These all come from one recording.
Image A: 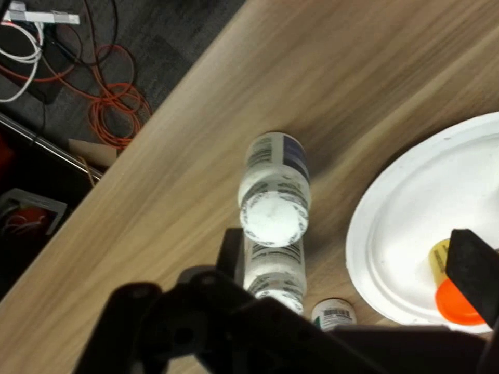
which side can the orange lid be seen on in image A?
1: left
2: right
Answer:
2
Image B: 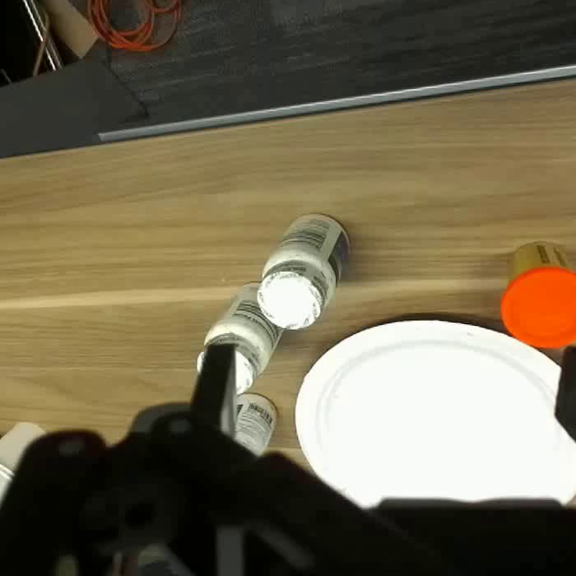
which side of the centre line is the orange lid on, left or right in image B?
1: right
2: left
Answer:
1
